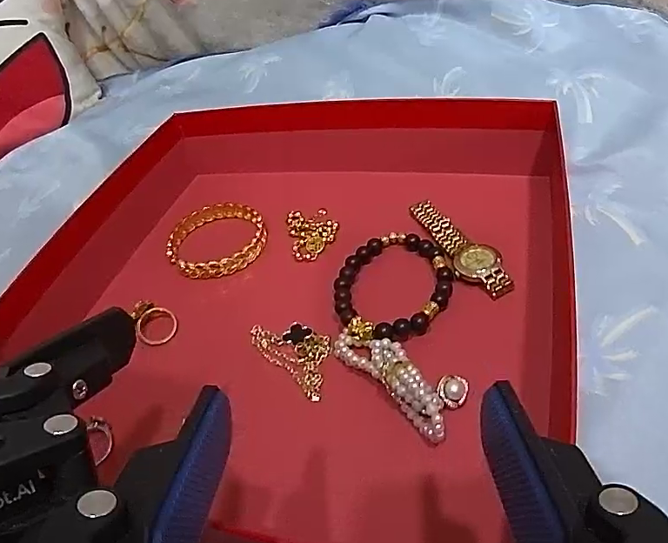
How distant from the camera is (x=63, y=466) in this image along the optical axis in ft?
0.303

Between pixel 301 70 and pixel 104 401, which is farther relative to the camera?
pixel 301 70

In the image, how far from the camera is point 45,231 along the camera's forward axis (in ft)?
1.191

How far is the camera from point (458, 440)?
0.611 ft

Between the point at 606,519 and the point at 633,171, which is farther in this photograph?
the point at 633,171

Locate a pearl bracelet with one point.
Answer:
(404, 379)

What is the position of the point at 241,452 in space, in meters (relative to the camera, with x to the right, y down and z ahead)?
(-0.036, 0.070, 0.200)

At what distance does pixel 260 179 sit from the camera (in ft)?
1.128

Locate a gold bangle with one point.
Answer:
(215, 240)

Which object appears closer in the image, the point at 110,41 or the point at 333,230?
the point at 333,230

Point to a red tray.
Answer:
(561,288)

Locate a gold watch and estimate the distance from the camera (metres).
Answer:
(460, 250), 0.253 metres

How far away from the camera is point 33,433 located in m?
0.091

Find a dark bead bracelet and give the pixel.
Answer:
[394,288]

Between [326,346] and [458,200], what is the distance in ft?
0.383

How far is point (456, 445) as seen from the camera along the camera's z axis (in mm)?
185

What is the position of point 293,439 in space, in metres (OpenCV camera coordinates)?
(-0.016, 0.065, 0.201)

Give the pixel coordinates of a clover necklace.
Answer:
(296,353)

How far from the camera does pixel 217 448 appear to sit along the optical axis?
0.106m

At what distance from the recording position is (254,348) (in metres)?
0.239

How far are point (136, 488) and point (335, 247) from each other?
0.682 ft

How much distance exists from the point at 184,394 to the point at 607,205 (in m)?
0.231

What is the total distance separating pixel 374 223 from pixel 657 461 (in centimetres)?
18.6
